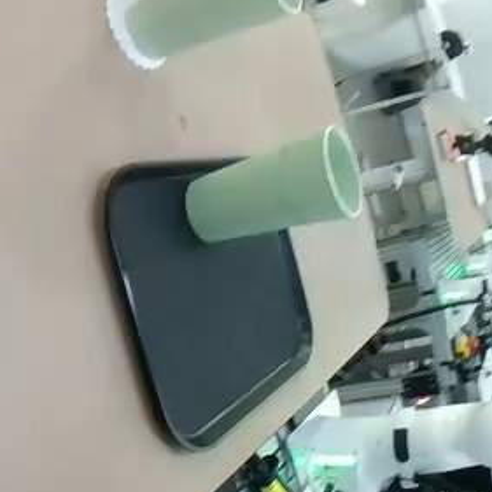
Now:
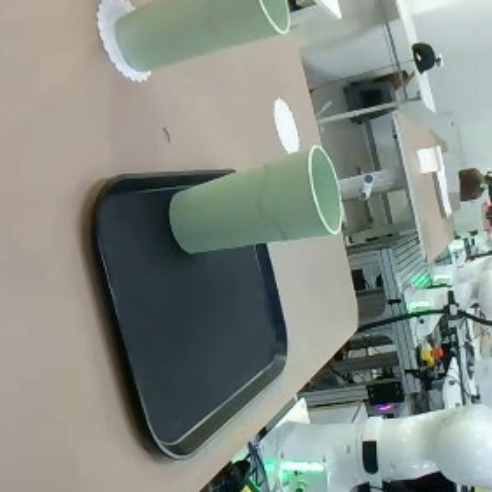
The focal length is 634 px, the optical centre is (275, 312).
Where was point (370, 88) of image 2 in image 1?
[400, 78]
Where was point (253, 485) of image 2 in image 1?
[282, 480]
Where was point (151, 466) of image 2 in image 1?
[170, 458]
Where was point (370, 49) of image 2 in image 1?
[398, 39]
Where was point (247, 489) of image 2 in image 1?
[276, 484]
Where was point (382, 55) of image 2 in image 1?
[410, 44]
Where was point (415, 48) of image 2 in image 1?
[443, 35]
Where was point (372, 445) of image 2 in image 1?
[402, 434]
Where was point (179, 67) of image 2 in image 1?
[194, 55]
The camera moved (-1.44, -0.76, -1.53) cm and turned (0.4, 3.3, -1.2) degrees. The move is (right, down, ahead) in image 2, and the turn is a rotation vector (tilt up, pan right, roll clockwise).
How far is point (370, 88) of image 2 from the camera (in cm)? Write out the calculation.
In image 1: (400, 78)
Lens distortion: too large to triangulate
Estimated depth ≈ 431.5 cm
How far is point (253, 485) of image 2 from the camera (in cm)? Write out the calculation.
In image 1: (282, 480)
Lens distortion: too large to triangulate
Estimated depth ≈ 92.1 cm
